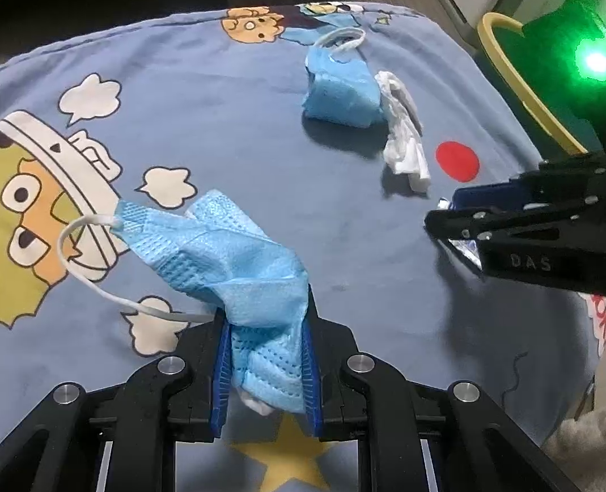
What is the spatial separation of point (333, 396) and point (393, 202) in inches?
6.48

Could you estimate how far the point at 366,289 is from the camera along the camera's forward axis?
193 millimetres

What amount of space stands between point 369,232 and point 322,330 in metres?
0.12

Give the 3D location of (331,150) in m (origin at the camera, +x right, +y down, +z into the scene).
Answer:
(0.019, -0.062, 0.222)

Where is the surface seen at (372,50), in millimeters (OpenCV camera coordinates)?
(64, -168, 267)

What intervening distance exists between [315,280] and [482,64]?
321mm

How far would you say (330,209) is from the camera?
0.677 ft

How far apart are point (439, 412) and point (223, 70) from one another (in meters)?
0.24

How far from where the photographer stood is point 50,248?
15.2cm

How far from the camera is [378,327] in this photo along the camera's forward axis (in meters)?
0.19

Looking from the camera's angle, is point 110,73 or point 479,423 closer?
point 479,423

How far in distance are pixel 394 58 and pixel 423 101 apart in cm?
5.0

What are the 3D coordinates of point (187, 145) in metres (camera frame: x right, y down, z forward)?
(-0.069, -0.060, 0.197)

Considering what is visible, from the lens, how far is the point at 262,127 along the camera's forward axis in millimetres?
215

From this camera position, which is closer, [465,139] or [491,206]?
[491,206]

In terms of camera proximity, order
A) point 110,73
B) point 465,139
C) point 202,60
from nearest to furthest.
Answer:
point 110,73 → point 202,60 → point 465,139

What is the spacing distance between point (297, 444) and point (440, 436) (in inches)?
4.10

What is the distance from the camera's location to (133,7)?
1.745 ft

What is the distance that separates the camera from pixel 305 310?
0.363 ft

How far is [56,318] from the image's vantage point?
142mm

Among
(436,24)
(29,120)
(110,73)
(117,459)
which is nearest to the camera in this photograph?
(117,459)

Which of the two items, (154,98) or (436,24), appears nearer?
(154,98)

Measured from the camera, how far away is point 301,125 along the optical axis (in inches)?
8.79
